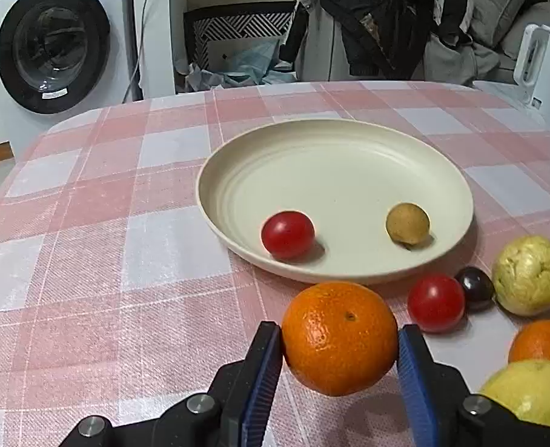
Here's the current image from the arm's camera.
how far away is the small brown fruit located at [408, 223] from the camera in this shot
10.6 inches

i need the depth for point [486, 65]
51.5 inches

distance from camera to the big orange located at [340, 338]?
4.7 inches

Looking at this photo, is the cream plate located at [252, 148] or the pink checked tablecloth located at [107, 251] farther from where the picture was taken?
The cream plate

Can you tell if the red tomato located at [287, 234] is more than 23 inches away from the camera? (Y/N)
N

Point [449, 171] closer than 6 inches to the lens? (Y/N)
N

